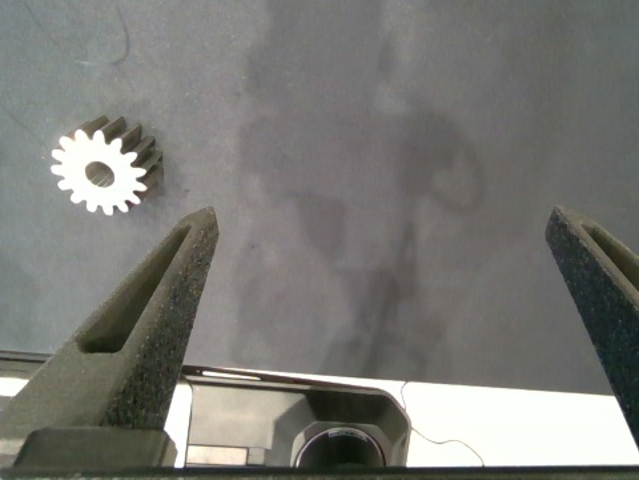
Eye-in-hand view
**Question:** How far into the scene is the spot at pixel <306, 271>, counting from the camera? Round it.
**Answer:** Measured from the camera, the spot at pixel <306, 271> is 0.32 m away.

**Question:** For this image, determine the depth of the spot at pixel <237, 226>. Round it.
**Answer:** The camera sees the spot at pixel <237, 226> at a depth of 0.30 m.

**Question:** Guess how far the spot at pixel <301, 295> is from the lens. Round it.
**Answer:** The depth of the spot at pixel <301, 295> is 0.33 m.

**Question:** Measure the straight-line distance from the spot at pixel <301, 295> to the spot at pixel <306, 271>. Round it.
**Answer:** From the spot at pixel <301, 295> to the spot at pixel <306, 271> it is 0.02 m.

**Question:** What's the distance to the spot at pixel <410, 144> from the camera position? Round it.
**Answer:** The depth at the spot at pixel <410, 144> is 0.27 m.

